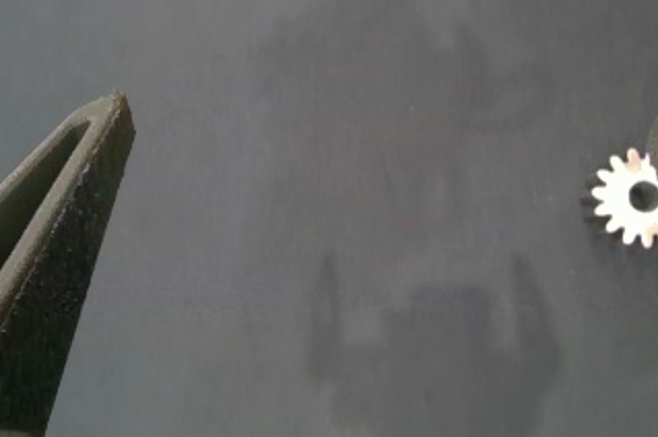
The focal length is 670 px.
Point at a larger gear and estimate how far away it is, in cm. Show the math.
Position in the image: (632, 196)
Edge pixels: (611, 158), (648, 246)
Apparent span = sqrt((648 - 611)^2 + (246 - 158)^2) = 95 px
Real span: about 4.9 cm
Depth = focal length * real span / apparent span = 670 * 4.9 / 95 = 34.6 cm
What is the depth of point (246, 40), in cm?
41.6
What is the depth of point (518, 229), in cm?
37.2
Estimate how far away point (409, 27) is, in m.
0.402
